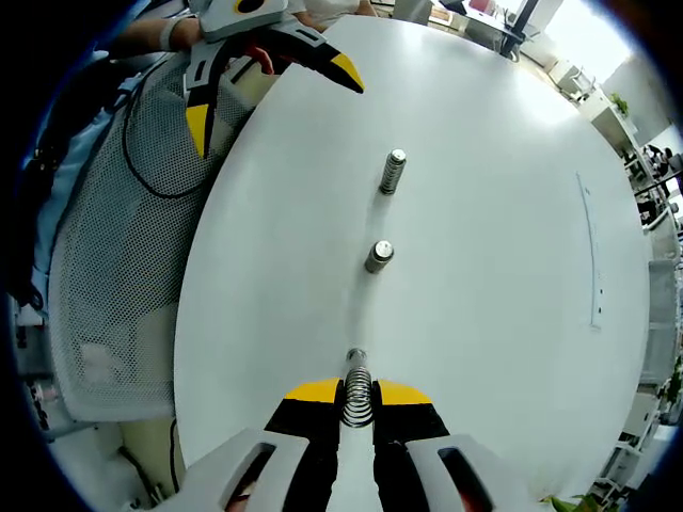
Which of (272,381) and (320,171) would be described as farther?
(320,171)

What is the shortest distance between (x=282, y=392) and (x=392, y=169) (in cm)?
22.2

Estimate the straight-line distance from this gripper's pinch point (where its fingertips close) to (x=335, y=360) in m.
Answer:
0.071

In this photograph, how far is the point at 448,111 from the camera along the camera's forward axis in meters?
0.240

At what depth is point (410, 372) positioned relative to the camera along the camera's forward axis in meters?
0.192

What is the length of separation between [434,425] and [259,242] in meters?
0.203

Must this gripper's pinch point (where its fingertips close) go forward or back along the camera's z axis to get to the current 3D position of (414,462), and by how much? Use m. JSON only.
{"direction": "back", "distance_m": 0.080}

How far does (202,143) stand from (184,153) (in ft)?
0.366

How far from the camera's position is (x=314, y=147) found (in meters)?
0.222

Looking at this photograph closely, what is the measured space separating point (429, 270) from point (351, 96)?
0.250 meters

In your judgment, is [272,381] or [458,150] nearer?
[272,381]

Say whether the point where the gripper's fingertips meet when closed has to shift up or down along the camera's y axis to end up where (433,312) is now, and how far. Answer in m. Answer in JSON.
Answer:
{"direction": "up", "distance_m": 0.026}

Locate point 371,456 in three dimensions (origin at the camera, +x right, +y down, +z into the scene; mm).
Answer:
(20, 188, 177)

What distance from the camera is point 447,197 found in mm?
218

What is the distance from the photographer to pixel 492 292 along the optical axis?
20.5 centimetres

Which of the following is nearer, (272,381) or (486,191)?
(272,381)

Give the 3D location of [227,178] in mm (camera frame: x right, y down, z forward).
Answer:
(-142, -109, 214)

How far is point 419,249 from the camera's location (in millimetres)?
209

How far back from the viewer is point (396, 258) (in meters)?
0.207

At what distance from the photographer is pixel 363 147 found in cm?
22.4

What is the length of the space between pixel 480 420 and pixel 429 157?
0.307 m

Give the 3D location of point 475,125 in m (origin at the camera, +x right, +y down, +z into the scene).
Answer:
(0.177, -0.214, 0.239)

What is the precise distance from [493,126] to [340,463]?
0.486 metres

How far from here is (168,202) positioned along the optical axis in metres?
0.189

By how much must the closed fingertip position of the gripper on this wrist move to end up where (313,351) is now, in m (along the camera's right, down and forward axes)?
(-0.039, 0.008, 0.067)
